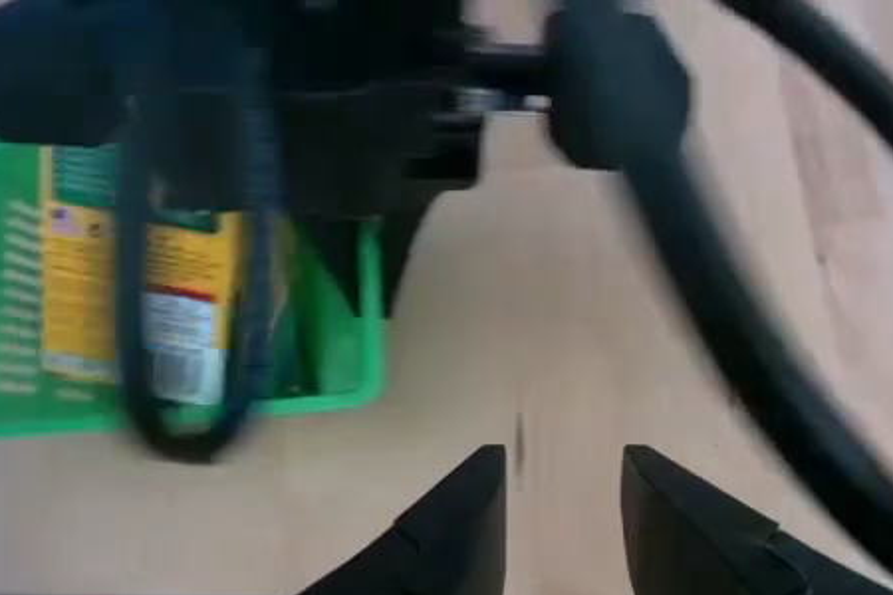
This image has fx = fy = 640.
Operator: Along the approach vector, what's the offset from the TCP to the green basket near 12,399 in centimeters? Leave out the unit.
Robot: 10.1
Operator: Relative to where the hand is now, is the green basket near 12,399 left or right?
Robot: left
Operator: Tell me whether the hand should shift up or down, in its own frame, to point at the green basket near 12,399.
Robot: down
